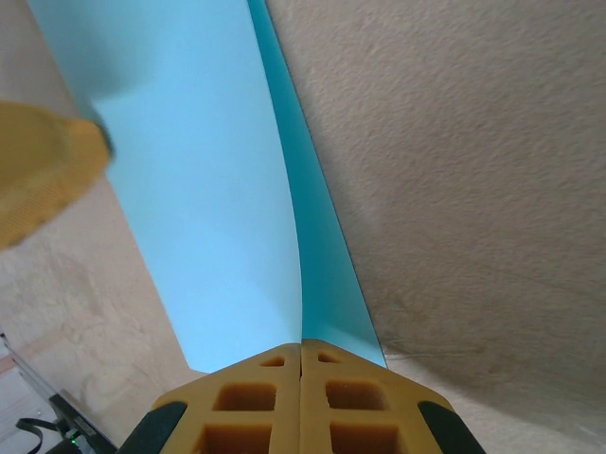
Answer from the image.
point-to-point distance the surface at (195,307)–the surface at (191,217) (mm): 43
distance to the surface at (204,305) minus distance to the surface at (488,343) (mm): 65
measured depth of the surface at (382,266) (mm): 87
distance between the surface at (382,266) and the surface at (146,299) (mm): 133
